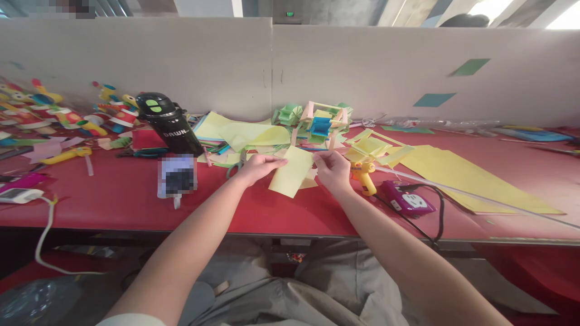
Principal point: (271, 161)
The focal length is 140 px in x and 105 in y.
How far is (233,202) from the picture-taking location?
10.85 inches

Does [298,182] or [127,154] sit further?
[127,154]

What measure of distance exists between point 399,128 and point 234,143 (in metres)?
0.767

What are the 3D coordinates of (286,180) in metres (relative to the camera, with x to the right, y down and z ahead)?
(0.032, 0.054, 0.312)

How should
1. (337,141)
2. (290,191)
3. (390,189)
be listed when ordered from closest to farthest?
(290,191), (390,189), (337,141)

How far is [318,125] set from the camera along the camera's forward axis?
424 mm

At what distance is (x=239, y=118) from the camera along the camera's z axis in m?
0.670

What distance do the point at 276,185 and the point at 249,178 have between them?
0.064 m

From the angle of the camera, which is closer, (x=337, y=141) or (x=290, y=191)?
(x=290, y=191)

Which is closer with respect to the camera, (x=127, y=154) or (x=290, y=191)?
(x=290, y=191)

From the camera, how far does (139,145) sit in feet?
1.532

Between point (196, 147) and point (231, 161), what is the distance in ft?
0.419

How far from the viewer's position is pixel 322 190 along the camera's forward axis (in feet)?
1.190

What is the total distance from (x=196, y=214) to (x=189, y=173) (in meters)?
0.159

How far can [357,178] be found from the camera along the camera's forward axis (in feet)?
1.150

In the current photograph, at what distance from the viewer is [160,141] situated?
46.9cm

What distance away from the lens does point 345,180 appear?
28.3 cm

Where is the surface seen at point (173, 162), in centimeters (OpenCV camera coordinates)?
(-26.6, 0.1, 38.1)

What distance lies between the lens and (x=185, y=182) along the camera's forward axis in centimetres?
33.9

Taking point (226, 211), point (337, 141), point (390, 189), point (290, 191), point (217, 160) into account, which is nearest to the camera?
point (226, 211)

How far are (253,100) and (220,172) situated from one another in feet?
1.412

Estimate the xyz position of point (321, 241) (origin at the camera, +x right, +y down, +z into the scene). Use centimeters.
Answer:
(15.3, 32.6, 43.9)

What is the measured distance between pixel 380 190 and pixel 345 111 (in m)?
0.364
